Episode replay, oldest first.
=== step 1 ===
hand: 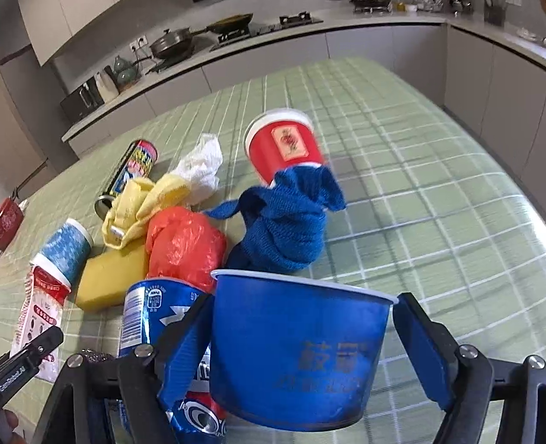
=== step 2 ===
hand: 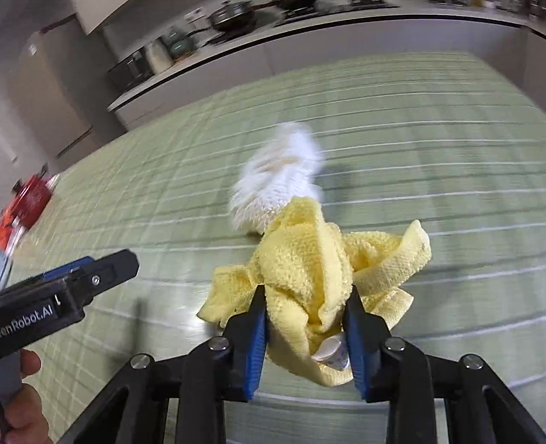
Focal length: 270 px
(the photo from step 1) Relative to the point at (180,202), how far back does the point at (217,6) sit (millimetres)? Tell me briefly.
Around 1216 millimeters, I think.
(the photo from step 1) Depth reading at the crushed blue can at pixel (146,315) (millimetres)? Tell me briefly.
Estimated at 132 millimeters.
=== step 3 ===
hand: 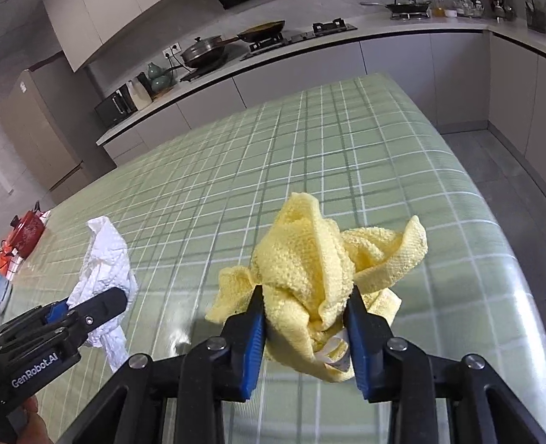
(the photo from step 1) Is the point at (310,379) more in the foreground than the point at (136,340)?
yes
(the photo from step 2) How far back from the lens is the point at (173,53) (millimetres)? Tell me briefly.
Maybe 1636 millimeters.
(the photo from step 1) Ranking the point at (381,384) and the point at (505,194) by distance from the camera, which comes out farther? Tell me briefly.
It would be the point at (505,194).
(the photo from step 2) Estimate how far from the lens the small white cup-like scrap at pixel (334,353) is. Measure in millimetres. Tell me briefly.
I'd say 91 millimeters.
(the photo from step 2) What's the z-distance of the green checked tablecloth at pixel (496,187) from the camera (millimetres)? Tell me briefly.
Roughly 142 millimeters from the viewpoint.
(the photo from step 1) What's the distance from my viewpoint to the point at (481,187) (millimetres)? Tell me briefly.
Close to 186 millimeters.
